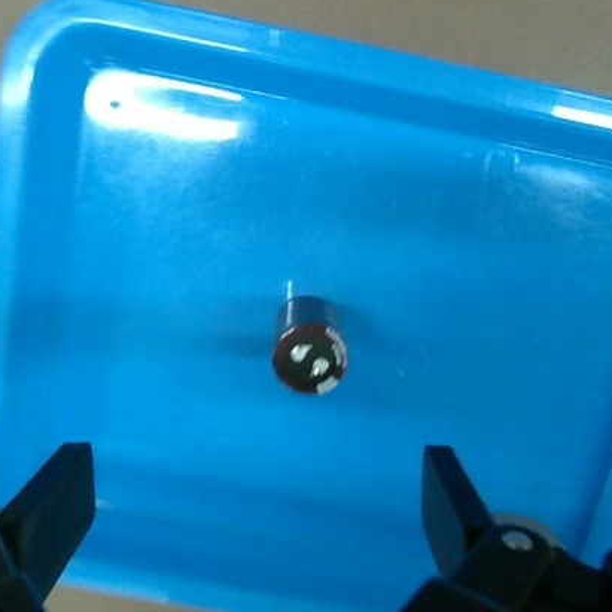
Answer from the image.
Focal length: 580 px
my fingertips and the capacitor, less than 4 inches apart?

Yes

